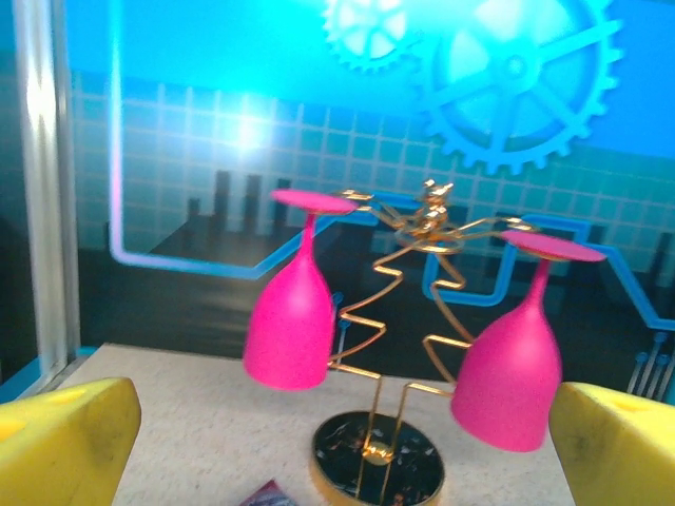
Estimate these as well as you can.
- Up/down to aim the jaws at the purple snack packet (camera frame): down
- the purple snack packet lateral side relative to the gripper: left
